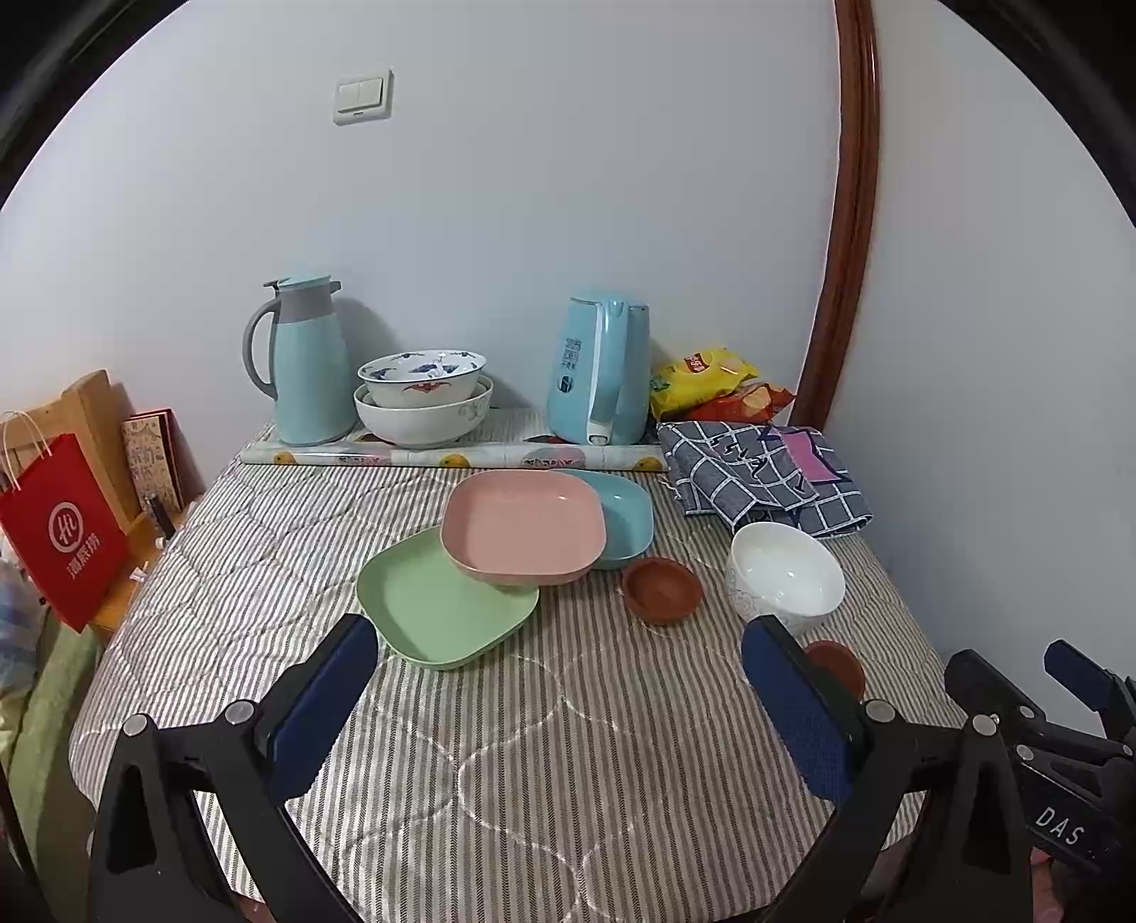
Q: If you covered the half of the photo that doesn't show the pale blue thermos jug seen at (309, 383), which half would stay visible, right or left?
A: Left.
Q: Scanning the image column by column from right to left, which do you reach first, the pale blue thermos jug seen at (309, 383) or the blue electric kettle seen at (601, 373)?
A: The blue electric kettle.
